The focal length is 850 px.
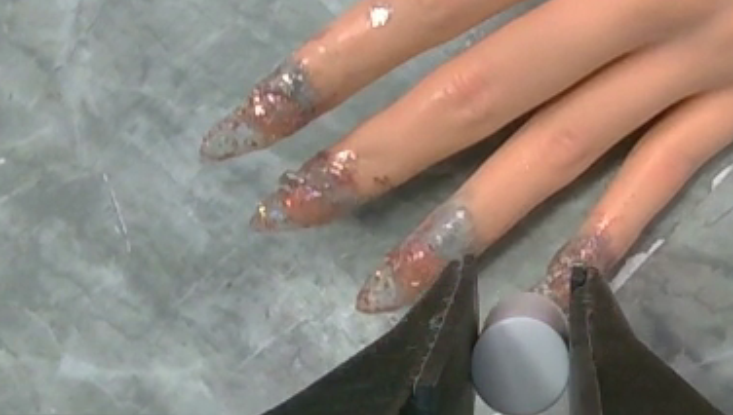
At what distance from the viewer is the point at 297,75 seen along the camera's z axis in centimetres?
17.4

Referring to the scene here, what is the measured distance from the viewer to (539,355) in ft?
0.415

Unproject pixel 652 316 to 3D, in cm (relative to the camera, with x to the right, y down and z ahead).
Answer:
(6.3, 2.4, 18.0)

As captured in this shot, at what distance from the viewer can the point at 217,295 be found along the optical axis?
0.727 feet

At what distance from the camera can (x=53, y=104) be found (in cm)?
24.4

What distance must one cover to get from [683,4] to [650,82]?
1.8 centimetres

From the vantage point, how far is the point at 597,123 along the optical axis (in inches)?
6.61

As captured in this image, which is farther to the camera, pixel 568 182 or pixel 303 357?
pixel 303 357

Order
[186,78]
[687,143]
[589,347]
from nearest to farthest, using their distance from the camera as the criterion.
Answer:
[589,347] < [687,143] < [186,78]

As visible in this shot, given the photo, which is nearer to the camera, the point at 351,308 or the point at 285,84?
the point at 285,84

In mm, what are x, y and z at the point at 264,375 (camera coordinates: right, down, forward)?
(-23, 40, 215)

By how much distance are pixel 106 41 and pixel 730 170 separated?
0.163m

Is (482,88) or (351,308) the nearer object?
(482,88)

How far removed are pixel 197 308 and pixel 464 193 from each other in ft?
0.259

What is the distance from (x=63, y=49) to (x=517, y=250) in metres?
0.134

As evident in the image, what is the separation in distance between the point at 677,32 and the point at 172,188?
133 mm

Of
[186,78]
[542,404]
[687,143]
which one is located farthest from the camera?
[186,78]

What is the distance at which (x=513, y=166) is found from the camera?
0.176 meters

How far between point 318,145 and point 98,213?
0.062 m

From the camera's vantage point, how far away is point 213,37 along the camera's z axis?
0.228 meters

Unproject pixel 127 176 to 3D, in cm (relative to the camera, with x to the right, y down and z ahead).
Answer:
(-5.9, -0.8, 23.4)

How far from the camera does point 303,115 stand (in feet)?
0.585

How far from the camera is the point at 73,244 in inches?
9.40
